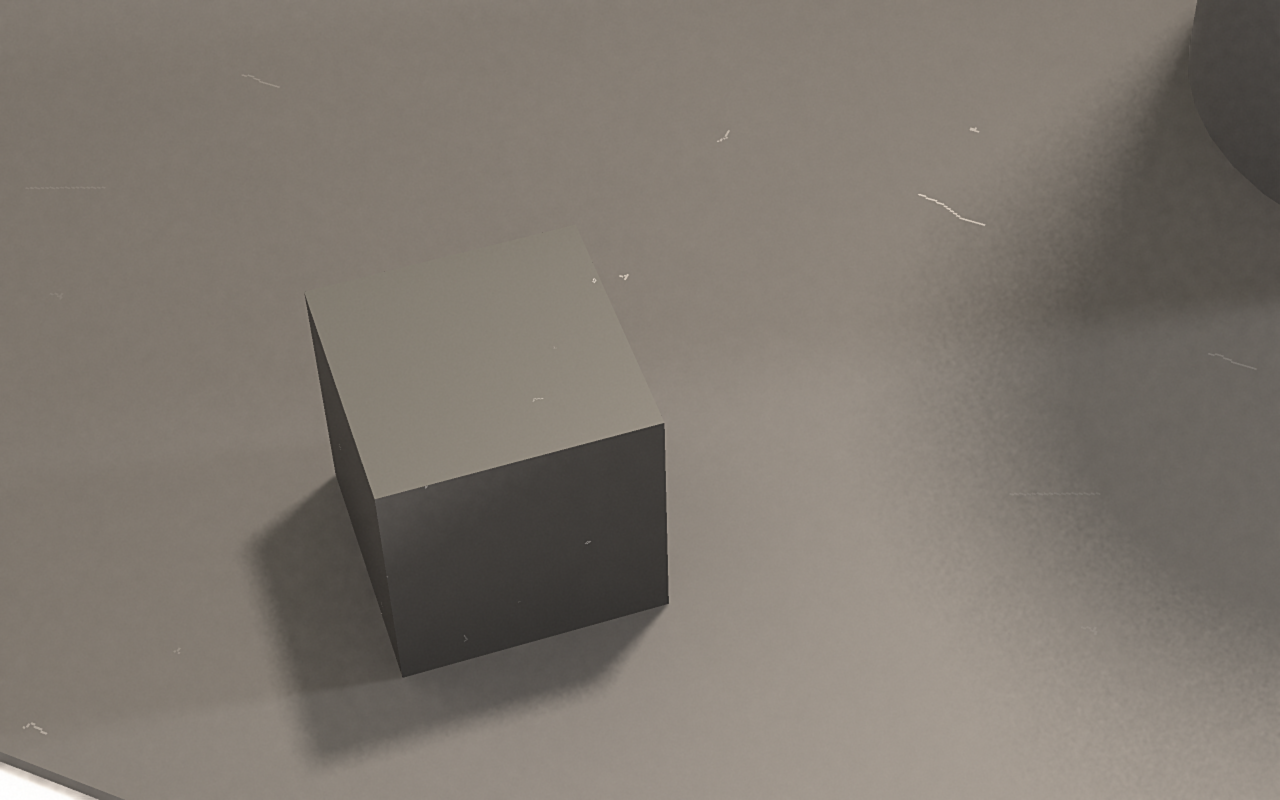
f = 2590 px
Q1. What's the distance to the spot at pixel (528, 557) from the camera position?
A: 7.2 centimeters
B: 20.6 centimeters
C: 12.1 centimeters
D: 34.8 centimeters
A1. D

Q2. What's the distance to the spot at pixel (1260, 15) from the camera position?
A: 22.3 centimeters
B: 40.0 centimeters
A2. B

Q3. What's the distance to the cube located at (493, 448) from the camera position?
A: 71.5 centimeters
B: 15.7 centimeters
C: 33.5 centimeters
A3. C

